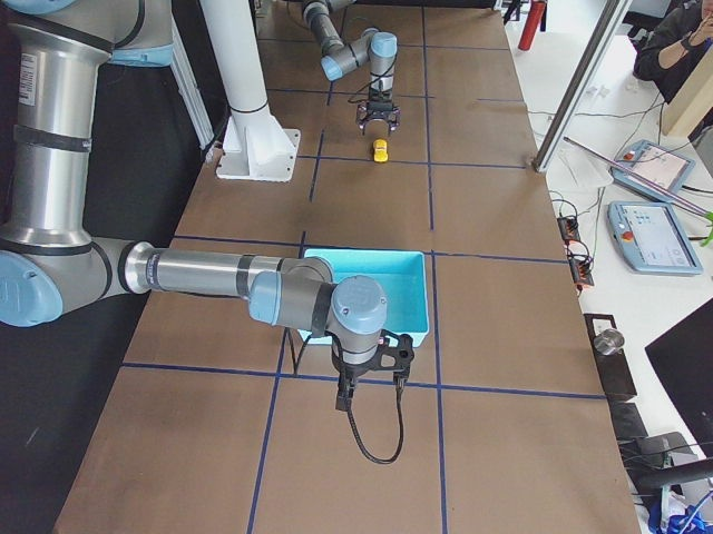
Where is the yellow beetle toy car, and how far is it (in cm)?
(380, 145), 147.4 cm
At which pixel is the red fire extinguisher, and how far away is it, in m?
(526, 41), 2.090 m
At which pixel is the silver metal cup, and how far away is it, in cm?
(606, 342), 108.3 cm
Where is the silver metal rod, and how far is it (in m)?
(641, 177), 1.500 m
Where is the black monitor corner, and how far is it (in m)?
(683, 355), 0.899 m
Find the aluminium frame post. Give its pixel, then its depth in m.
(613, 17), 1.017 m
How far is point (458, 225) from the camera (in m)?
1.30
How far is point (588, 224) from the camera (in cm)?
143.7
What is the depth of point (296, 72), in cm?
179.2
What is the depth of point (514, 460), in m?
0.91
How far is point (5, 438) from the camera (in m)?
0.80
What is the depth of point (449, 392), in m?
1.00
